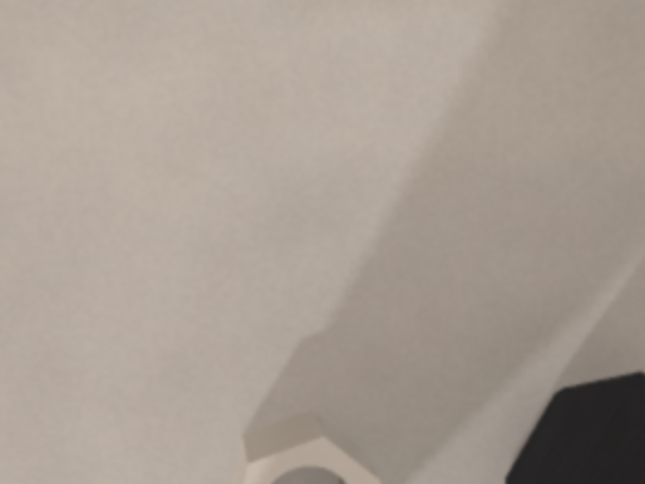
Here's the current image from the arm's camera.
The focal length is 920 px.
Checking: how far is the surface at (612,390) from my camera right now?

Approximately 4.2 inches

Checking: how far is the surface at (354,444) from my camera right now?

Approximately 4.5 inches

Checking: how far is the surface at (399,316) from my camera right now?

Approximately 4.4 inches

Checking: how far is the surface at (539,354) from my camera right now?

Approximately 4.6 inches

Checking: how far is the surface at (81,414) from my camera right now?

Approximately 4.3 inches

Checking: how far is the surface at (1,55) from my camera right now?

Approximately 3.9 inches

